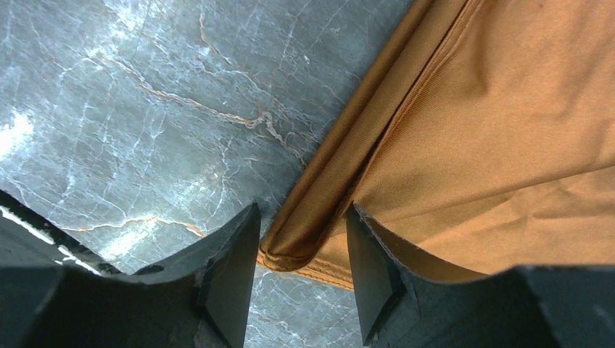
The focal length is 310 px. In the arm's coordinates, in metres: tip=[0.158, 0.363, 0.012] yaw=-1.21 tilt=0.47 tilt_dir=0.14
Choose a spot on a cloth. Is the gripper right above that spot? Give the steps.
Cloth: at (466, 148)
Going straight down, the gripper lands at: (302, 210)
Offset right in the picture: about 0.077 m
Offset up in the picture: about 0.029 m
Picture right, in the arm's axes = (cos(yaw), sin(yaw)) = (cos(-1.21), sin(-1.21)) = (0.353, -0.936)
Picture up, in the arm's axes = (-sin(yaw), cos(yaw)) = (0.936, 0.353)
Move = offset right * picture right + offset up * picture up = 0.077 * (0.353, -0.936) + 0.029 * (0.936, 0.353) = (0.054, -0.062) m
New position = tip + move = (0.158, 0.363) + (0.054, -0.062) = (0.212, 0.301) m
Length of the move = sqrt(0.054^2 + (-0.062)^2) = 0.082 m
Lined up (within 0.02 m)? 0.082 >= 0.02, so no
